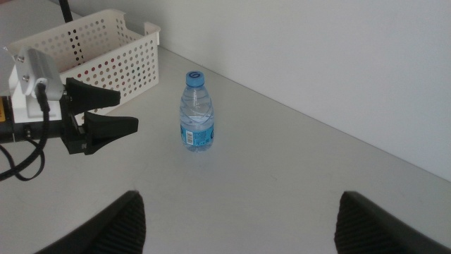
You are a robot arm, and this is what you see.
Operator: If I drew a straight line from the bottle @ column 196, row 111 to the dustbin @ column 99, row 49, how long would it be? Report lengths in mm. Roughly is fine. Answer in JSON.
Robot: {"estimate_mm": 414}
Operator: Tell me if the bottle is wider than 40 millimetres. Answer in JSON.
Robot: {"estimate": true}
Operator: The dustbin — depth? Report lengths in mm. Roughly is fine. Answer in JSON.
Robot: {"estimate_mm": 828}
